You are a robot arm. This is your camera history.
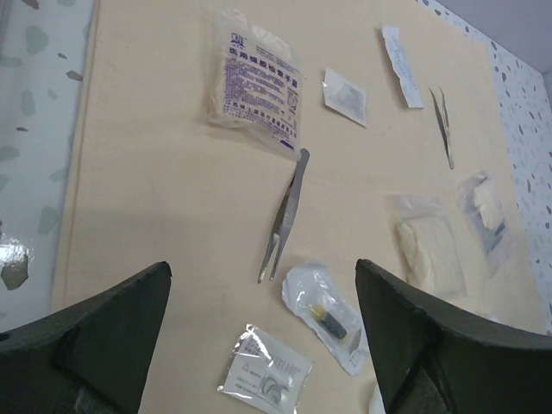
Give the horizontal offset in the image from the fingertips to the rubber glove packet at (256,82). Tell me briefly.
Best guess: 11 mm to the left.
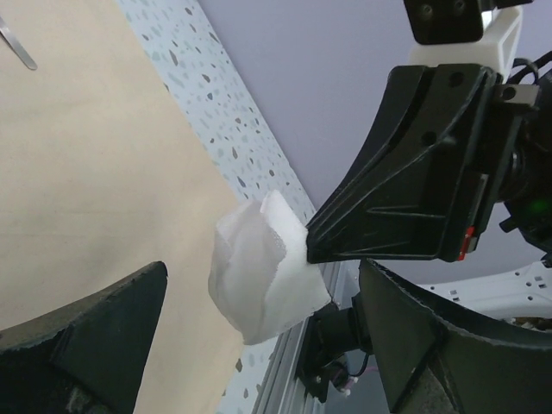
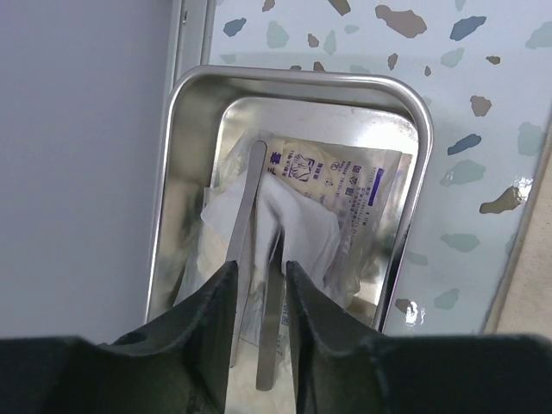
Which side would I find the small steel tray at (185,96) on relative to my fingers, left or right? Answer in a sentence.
Pretty sure it's left.
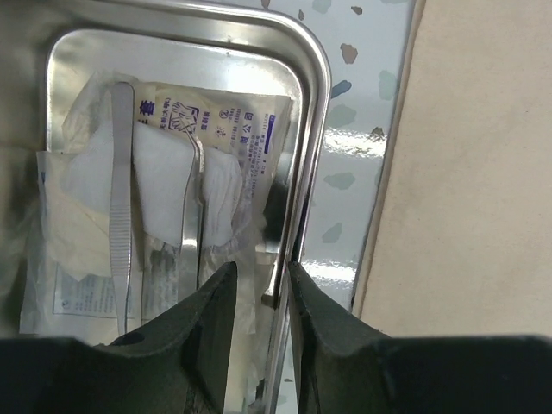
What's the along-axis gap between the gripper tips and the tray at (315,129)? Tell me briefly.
Still 42 mm.
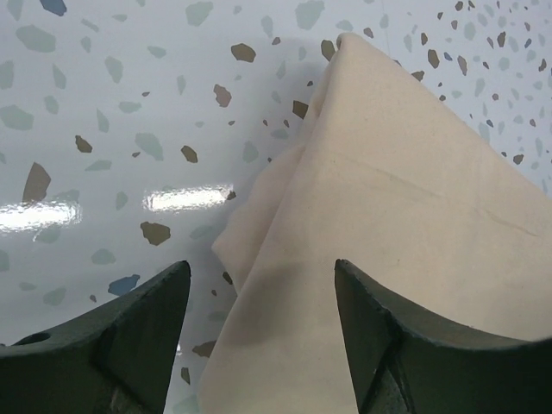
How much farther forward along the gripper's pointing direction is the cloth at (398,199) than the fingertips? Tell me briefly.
65 mm along the approach axis.
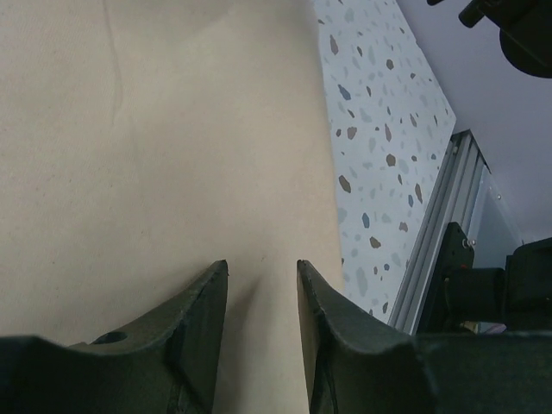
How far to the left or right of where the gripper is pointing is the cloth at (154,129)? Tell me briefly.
45 mm to the left.
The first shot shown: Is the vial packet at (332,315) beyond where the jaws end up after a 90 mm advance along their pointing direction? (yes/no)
no
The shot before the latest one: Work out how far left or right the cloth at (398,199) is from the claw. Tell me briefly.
For the cloth at (398,199): 82 mm to the right.
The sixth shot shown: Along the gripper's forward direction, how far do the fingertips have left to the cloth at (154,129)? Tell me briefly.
Roughly 40 mm.
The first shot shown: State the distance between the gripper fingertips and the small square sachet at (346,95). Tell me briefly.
Estimated at 278 mm.
